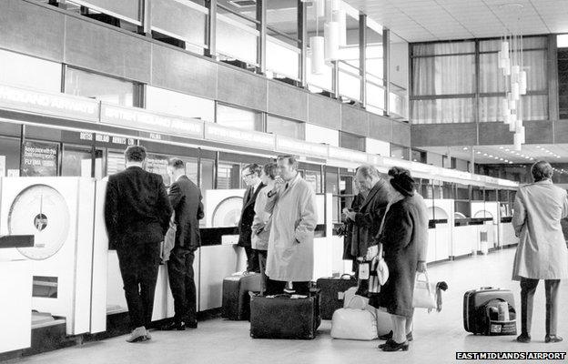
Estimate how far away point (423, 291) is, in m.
6.062
